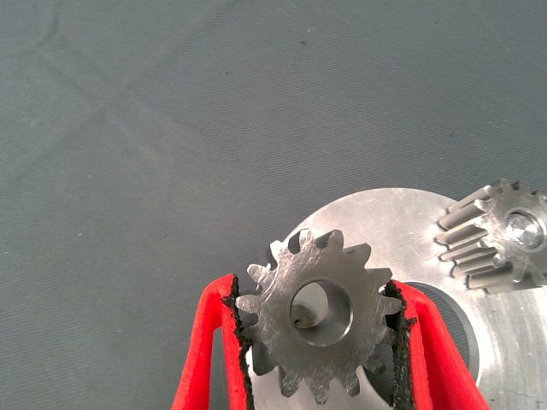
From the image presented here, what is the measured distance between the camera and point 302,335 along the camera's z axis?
8.1 cm

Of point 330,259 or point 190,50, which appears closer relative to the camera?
point 330,259

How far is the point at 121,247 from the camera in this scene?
140 millimetres

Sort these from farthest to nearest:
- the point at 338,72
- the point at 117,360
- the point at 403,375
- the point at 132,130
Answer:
1. the point at 338,72
2. the point at 132,130
3. the point at 117,360
4. the point at 403,375

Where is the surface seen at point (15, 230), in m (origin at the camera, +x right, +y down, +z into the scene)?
(-0.111, 0.009, 0.138)

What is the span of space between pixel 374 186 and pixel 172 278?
102 mm

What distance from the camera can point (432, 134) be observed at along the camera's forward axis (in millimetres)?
175

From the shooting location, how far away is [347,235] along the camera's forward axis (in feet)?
0.481

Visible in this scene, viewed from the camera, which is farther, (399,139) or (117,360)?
(399,139)

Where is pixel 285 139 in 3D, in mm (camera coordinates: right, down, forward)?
(3, -34, 165)

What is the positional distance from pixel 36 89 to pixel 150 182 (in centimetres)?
7.6

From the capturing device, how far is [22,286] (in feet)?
0.430

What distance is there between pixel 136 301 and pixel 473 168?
0.566ft

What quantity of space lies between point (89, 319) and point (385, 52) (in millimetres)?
200

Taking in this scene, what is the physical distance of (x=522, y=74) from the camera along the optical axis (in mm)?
196

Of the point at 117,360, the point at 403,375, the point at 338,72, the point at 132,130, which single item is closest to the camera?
the point at 403,375

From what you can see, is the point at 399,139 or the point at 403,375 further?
the point at 399,139

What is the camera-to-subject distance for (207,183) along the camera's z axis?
0.153 m

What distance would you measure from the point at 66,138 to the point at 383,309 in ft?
0.506

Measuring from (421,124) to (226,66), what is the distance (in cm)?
10.8

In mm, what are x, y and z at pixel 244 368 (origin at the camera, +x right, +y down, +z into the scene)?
(-8, 34, 70)

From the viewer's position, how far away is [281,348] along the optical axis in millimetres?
78

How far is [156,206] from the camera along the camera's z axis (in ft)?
0.482
